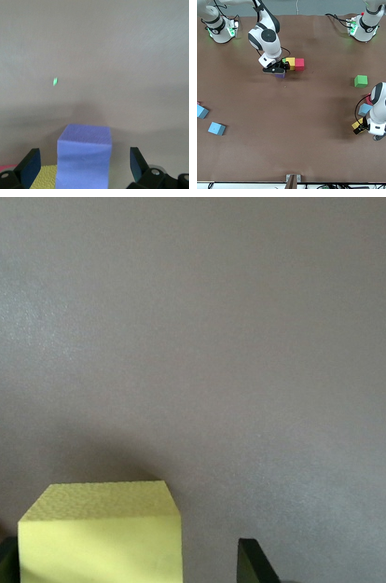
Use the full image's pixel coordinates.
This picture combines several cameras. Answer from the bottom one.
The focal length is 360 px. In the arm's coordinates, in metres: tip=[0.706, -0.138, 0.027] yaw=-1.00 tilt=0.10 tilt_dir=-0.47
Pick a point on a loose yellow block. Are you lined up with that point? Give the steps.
Loose yellow block: at (103, 562)
Where the gripper would land: (131, 561)
Offset right in the picture ~ -0.011 m
Offset up in the picture ~ 0.013 m
Picture right, in the arm's axes = (cos(yaw), sin(yaw)) = (cos(-1.00), sin(-1.00)) = (0.540, -0.841)
Picture up, in the arm's axes = (-sin(yaw), cos(yaw)) = (0.841, 0.540)
Move = offset right * picture right + offset up * picture up = -0.011 * (0.540, -0.841) + 0.013 * (0.841, 0.540) = (0.005, 0.016) m
New position = tip + move = (0.706, -0.138) + (0.005, 0.016) = (0.711, -0.122) m
Length of the move = sqrt(0.005**2 + 0.016**2) = 0.017 m
Lined up (within 0.02 m)? 0.017 < 0.02, so yes
